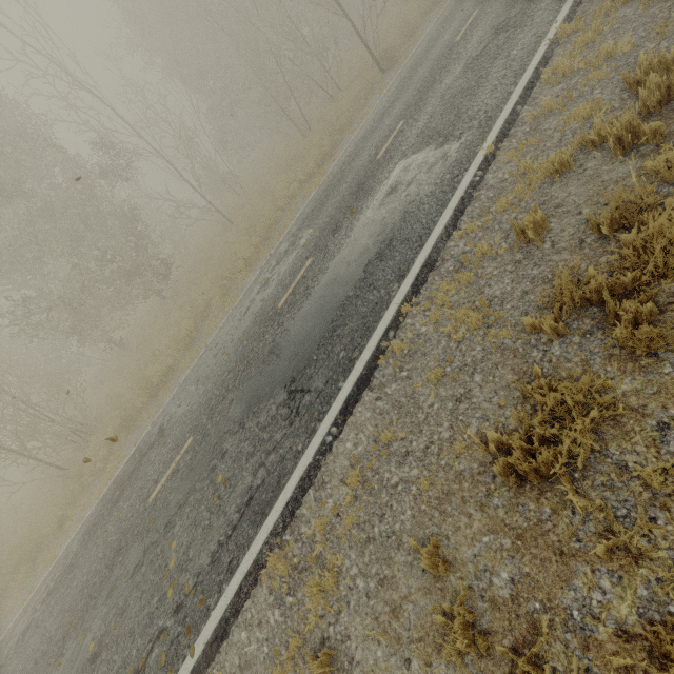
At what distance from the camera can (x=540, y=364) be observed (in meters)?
3.41

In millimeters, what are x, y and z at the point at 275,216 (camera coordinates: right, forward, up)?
(-2582, 14125, 5054)

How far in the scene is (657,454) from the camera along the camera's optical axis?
8.16 ft

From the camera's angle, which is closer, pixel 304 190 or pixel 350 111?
pixel 304 190

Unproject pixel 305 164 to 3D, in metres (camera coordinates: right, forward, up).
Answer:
(-1.35, 14.61, 7.46)

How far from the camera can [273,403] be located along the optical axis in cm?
597

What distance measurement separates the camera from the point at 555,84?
584 cm

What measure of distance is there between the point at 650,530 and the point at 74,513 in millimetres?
14185

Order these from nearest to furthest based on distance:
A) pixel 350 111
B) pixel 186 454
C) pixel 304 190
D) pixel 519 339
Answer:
pixel 519 339, pixel 186 454, pixel 304 190, pixel 350 111

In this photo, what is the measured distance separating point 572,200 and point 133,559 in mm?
9109

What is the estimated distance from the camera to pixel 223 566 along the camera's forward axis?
4633mm

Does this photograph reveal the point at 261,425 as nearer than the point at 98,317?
Yes

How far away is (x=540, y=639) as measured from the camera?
219cm

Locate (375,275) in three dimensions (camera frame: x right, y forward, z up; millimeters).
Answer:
(695, 6094, 1114)

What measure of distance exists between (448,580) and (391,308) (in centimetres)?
353

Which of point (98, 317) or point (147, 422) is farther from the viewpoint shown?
point (98, 317)

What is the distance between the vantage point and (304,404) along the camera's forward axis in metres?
5.39

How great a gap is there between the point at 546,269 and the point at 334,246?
15.9 ft

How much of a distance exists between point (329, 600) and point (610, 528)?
2719mm

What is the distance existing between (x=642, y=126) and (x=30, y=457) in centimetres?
1828

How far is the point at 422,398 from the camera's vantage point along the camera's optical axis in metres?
4.16

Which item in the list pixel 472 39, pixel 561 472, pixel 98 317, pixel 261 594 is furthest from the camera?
pixel 98 317

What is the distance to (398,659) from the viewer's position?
2848 mm
